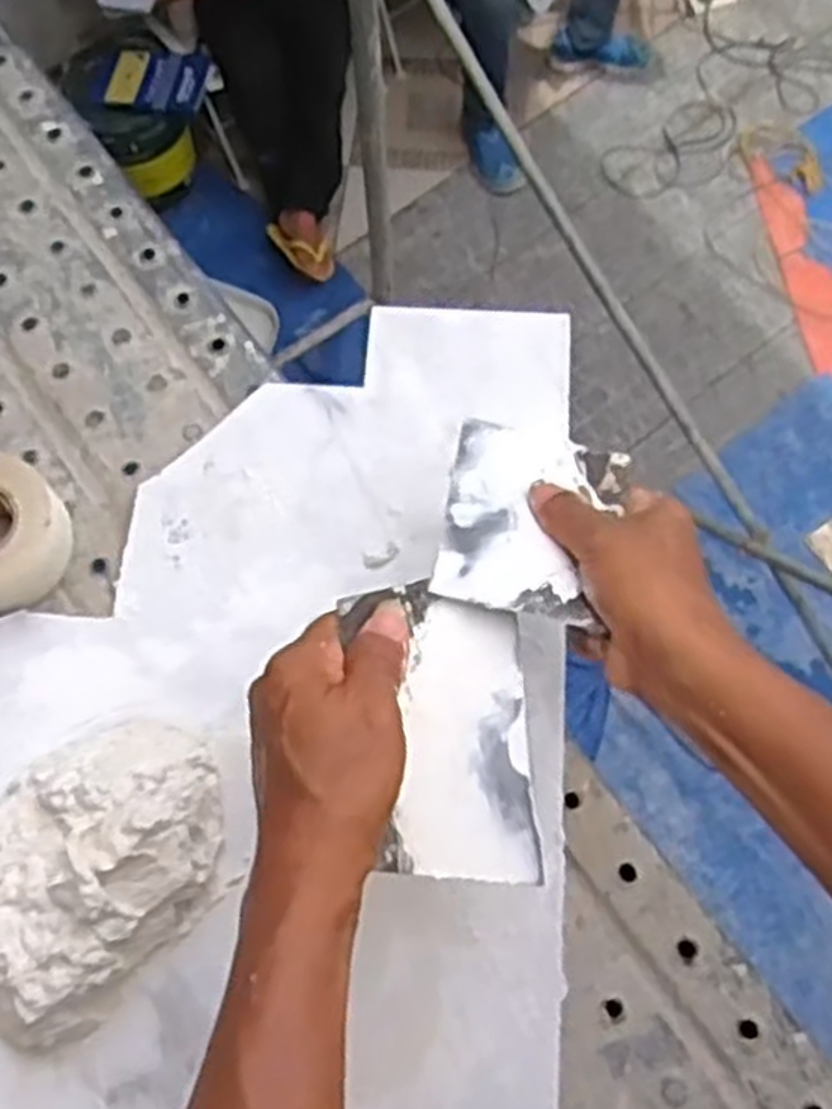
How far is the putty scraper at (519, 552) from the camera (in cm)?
58.3
